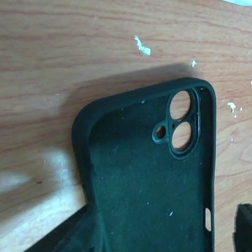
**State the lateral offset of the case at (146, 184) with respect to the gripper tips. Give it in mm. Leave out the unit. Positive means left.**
+10

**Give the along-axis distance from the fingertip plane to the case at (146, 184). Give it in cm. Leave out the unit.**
3.4

